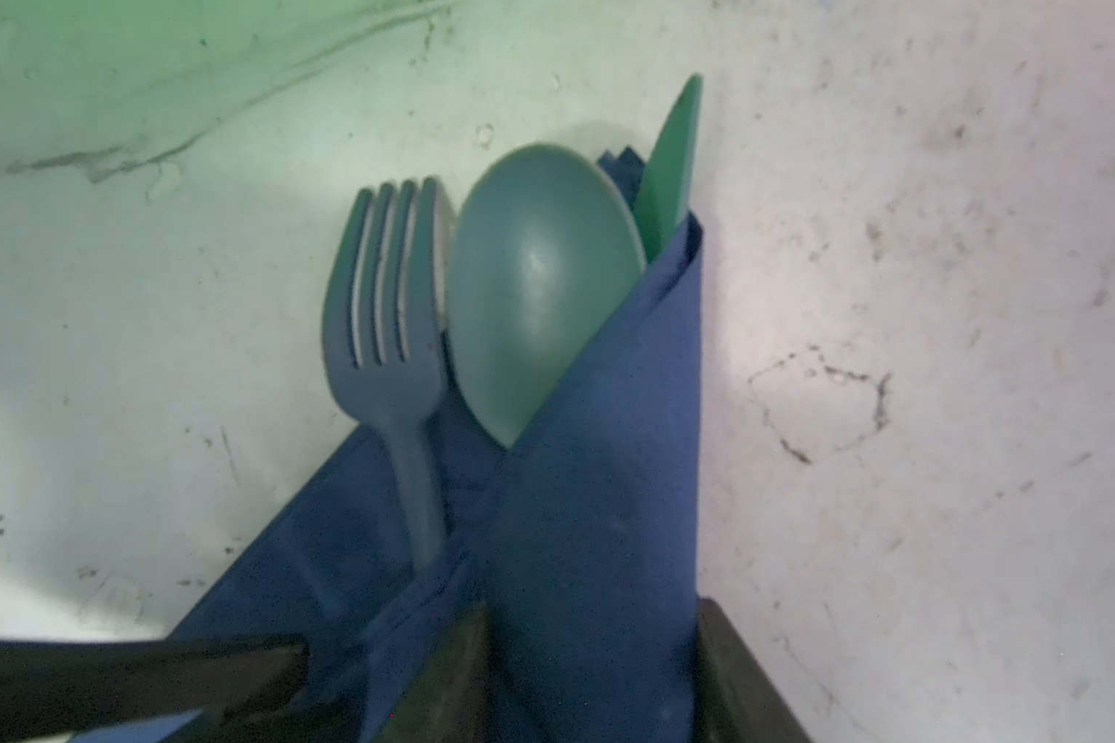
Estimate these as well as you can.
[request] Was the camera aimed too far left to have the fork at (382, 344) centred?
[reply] no
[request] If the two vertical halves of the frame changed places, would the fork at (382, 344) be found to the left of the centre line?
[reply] no
